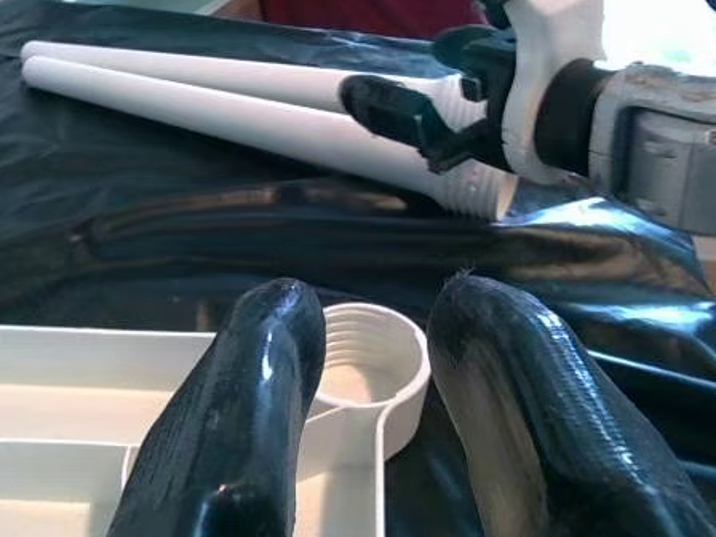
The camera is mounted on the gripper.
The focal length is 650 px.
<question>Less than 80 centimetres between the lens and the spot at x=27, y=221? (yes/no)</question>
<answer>yes</answer>
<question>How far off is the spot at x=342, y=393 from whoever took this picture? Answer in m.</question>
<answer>Looks like 0.283 metres.</answer>
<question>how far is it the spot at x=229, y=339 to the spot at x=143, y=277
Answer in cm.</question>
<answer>It's about 29.3 centimetres.</answer>
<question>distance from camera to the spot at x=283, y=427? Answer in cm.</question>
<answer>Looks like 6.9 centimetres.</answer>
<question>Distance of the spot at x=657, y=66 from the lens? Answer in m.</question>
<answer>I'd estimate 0.257 metres.</answer>
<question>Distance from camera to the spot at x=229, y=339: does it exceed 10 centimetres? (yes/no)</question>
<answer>no</answer>
